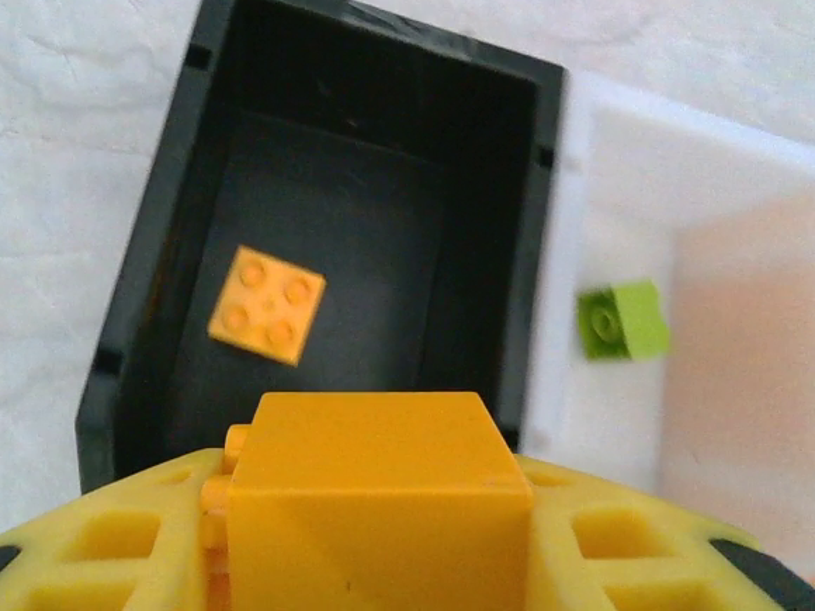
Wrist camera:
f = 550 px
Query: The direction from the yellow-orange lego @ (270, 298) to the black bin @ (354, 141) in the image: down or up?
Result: Up
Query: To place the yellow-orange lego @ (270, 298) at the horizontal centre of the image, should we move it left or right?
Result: Right
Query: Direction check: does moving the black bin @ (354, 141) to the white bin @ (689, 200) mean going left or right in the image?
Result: Right
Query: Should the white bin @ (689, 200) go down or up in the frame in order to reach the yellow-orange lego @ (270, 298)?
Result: Down
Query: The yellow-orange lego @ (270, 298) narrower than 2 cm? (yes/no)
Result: No
